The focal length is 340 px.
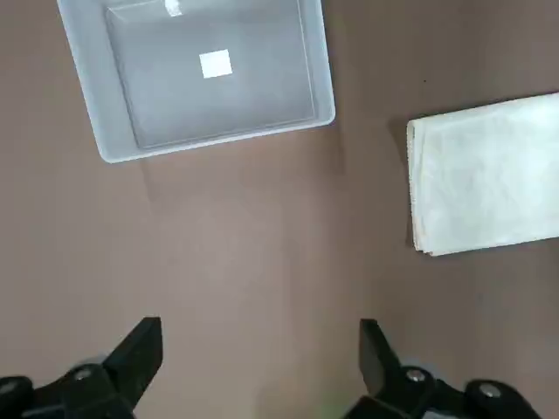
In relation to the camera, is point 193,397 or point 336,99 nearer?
point 336,99

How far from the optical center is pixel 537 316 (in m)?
0.628

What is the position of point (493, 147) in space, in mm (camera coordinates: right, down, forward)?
(350, -109, 552)

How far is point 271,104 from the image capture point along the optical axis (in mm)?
542

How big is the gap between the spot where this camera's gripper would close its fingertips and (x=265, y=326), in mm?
494

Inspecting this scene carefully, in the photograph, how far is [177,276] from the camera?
1.970ft

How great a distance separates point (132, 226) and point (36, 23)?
0.340m

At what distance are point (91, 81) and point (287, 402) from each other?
2.116 ft

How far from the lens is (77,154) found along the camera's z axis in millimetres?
553

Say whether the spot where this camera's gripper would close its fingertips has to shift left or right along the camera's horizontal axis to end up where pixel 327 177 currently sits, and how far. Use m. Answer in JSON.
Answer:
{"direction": "right", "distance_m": 0.087}

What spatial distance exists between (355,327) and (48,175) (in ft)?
1.961

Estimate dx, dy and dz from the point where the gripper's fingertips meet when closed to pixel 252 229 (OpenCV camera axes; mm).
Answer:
(-40, -25, 428)

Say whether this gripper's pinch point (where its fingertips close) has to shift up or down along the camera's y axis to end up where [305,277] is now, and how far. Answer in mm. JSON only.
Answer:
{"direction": "down", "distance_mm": 61}

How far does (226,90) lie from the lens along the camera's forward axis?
21.10 inches

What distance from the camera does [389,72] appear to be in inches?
20.99

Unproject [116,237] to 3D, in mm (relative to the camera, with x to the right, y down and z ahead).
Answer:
(-285, 41, 584)

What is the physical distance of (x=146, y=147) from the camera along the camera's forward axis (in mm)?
550

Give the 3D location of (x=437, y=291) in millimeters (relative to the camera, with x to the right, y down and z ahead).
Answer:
(285, 142, 615)

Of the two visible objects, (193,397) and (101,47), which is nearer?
(101,47)

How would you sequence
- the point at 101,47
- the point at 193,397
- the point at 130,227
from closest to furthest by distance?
the point at 101,47 < the point at 130,227 < the point at 193,397

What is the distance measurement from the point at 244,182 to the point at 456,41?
1.317ft

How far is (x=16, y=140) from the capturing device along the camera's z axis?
1.794 feet

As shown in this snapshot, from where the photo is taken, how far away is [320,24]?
42.3 cm

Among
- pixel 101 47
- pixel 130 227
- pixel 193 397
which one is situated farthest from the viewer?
pixel 193 397

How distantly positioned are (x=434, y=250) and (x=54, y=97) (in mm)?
680

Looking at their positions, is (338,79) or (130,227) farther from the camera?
(130,227)

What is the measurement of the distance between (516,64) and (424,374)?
24.35 inches
